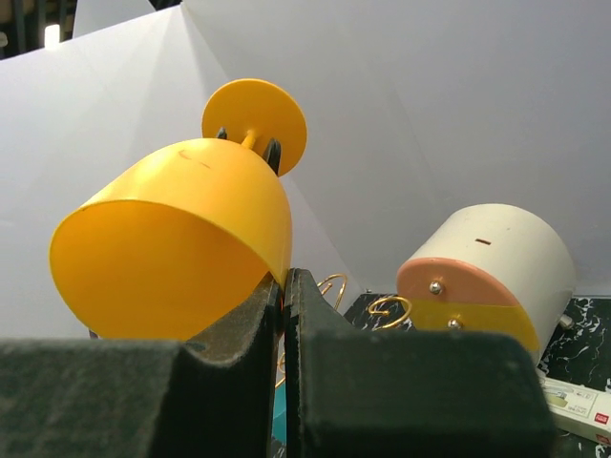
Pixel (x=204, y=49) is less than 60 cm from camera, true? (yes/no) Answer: No
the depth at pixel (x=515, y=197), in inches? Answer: Approximately 27.3 in
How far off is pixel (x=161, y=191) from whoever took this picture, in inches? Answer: Approximately 4.9 in
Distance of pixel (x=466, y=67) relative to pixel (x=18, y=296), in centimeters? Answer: Approximately 90.9 cm
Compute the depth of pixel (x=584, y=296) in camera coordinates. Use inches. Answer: Approximately 26.5 in
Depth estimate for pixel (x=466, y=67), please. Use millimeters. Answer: Approximately 624 mm
